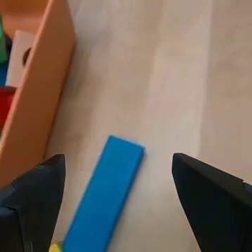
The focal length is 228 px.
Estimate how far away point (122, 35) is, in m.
0.23
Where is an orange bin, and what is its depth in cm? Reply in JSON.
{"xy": [33, 105], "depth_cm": 15.3}
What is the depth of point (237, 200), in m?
0.06
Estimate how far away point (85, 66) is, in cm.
22.6
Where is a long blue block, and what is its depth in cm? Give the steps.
Location: (106, 192)
Edge pixels: (85, 191), (123, 207)
Size in the image = √((123 - 85)² + (207 - 191)²) = 41 px
Physical size ≈ 2.9 cm
Distance = focal length · physical size / size in the image = 228 · 2.9 / 41 = 16.1 cm
